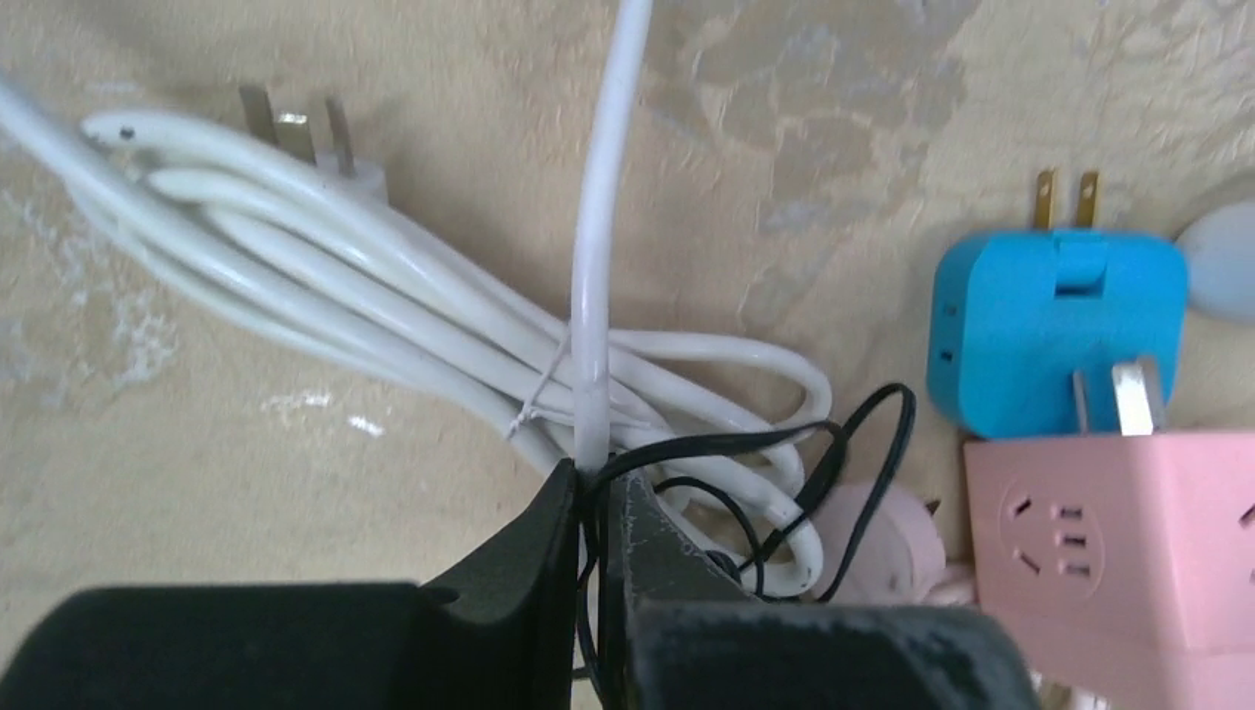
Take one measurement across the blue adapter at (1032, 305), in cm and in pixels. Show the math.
Physical span ≈ 6.7 cm
Endpoints: (933, 305), (1186, 305)
Apparent span = 1186 - 933 = 253 px
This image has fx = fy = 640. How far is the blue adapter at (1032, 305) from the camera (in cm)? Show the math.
Distance from the camera = focal length × physical span / apparent span = 640 × 6.7 / 253 = 16.9 cm
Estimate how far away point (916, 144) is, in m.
0.172
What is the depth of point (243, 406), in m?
0.165
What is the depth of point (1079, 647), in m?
0.144
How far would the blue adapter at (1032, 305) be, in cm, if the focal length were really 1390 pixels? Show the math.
Distance from the camera = focal length × physical span / apparent span = 1390 × 6.7 / 253 = 36.8 cm
